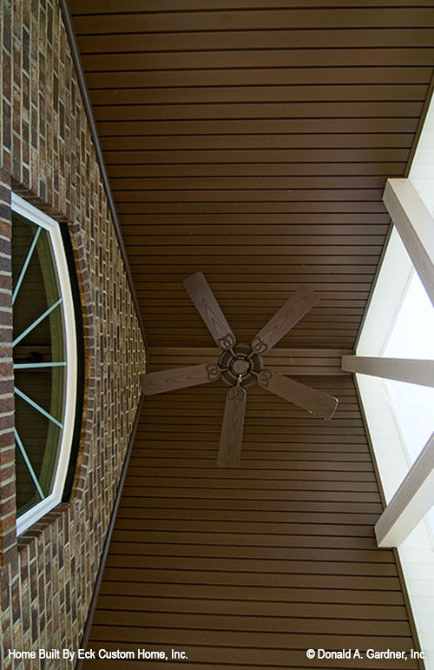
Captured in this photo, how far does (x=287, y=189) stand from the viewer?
3.72 meters

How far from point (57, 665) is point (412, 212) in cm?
351

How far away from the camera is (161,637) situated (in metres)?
3.61

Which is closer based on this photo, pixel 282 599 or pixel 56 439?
pixel 56 439

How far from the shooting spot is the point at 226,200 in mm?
3811

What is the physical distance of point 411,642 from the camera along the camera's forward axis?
3.52 m

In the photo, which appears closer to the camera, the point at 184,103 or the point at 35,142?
the point at 35,142

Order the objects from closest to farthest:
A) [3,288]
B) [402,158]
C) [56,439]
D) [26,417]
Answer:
[3,288] → [26,417] → [56,439] → [402,158]

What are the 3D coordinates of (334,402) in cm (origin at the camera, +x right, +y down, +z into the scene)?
(74, 42, 307)

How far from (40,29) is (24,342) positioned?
63.1 inches

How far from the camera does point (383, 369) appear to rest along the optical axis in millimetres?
3412

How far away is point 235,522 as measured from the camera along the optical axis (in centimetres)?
404

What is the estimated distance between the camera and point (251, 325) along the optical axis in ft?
15.3

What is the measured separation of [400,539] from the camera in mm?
3564

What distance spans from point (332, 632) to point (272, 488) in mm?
1111

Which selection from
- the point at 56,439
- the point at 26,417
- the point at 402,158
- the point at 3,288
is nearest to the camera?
the point at 3,288

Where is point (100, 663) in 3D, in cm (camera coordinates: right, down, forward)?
(-83, 234, 350)

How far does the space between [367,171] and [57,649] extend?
12.1 ft

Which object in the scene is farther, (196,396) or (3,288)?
(196,396)

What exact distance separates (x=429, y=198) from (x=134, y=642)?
3858mm

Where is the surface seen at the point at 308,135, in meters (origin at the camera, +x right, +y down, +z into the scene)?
(0.64, -1.39, 3.42)

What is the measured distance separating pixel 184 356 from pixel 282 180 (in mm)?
1891

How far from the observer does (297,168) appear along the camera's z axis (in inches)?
141
